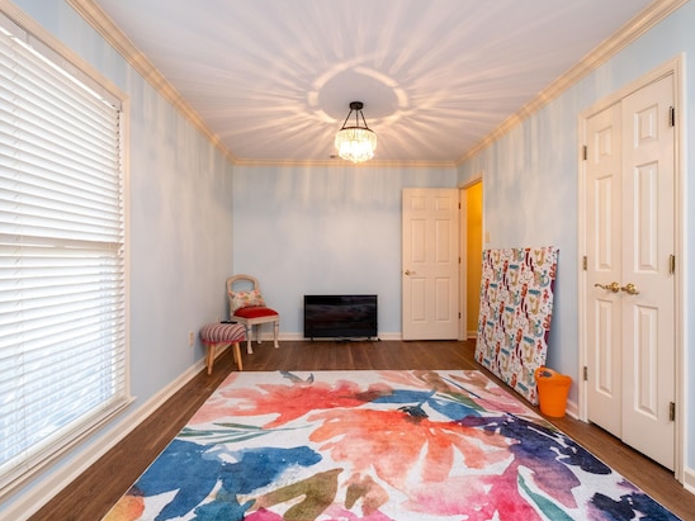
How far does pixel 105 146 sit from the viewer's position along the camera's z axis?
2199mm

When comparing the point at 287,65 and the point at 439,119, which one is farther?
the point at 439,119

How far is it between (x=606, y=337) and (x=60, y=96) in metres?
3.54

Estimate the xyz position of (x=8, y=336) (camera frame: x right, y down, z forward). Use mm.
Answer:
(-1448, 324, 1518)

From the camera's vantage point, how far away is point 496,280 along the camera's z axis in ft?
12.3

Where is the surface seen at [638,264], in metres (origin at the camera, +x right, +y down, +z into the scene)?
(1.73, 0.02, 2.12)

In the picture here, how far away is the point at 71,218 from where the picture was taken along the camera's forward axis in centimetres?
192

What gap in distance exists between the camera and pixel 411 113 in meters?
3.41

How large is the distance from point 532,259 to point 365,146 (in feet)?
5.81

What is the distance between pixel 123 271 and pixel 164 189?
35.4 inches

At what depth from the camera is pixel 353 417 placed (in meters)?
2.58

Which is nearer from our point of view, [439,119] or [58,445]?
[58,445]

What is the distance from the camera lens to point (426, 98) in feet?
10.1

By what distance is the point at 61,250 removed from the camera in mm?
1869

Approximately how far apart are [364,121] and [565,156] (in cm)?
181

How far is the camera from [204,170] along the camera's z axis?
391 centimetres

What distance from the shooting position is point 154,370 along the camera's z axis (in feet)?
9.01

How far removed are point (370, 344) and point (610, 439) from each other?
2.89 meters

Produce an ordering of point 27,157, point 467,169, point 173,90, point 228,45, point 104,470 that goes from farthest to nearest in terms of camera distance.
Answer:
1. point 467,169
2. point 173,90
3. point 228,45
4. point 104,470
5. point 27,157

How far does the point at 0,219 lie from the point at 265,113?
2.39 meters

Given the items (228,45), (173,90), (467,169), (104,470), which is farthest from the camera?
(467,169)

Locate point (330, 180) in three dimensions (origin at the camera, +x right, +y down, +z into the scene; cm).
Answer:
(-25, -115, 509)

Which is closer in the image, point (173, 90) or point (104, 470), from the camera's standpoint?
point (104, 470)
